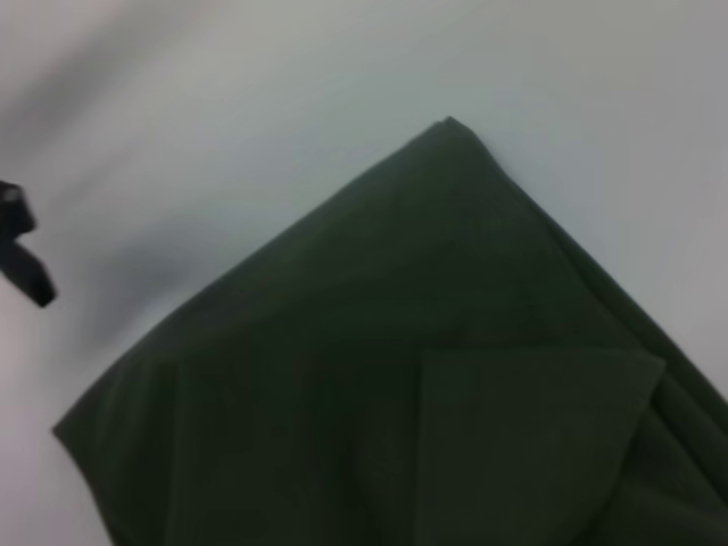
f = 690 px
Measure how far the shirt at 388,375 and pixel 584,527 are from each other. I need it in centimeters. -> 9.4 cm
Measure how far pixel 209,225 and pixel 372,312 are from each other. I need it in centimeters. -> 10.5 cm
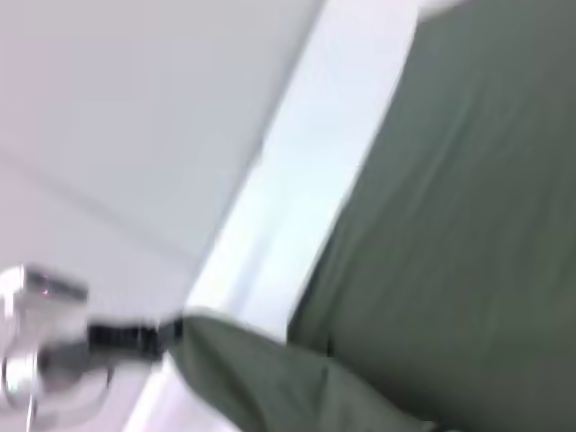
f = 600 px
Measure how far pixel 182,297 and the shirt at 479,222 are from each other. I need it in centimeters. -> 59.6 cm
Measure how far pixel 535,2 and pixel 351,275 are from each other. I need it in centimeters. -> 29.5 cm
